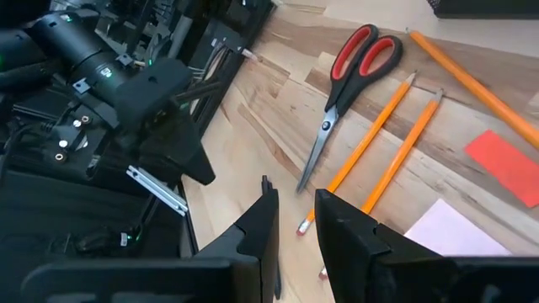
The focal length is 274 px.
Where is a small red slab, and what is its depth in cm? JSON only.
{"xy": [505, 164], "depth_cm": 16.8}
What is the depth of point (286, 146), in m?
0.352
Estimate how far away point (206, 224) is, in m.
0.454
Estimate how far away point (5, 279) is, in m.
0.546
